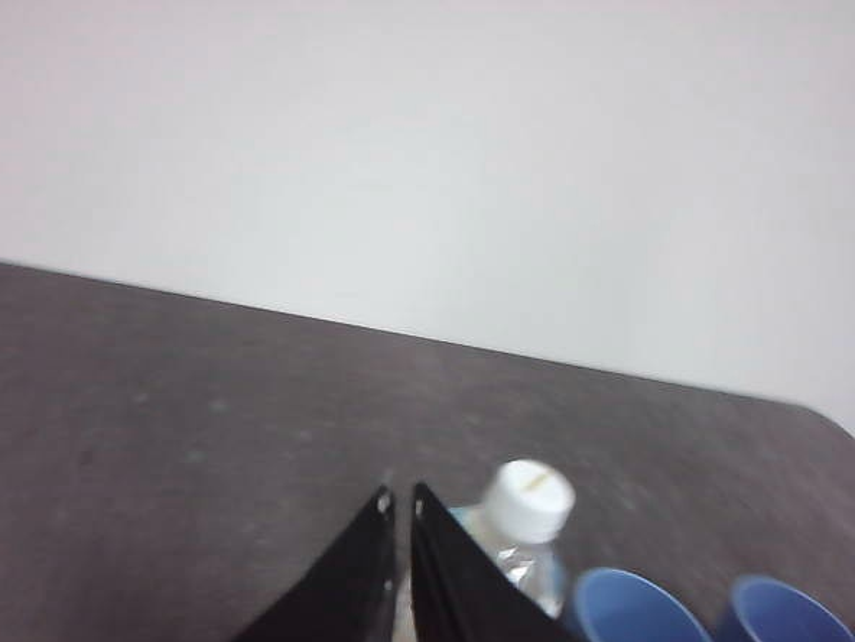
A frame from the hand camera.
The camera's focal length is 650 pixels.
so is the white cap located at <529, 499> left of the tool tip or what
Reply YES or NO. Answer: NO
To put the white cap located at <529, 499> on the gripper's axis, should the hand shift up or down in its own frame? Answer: down
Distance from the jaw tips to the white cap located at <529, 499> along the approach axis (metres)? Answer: 0.116
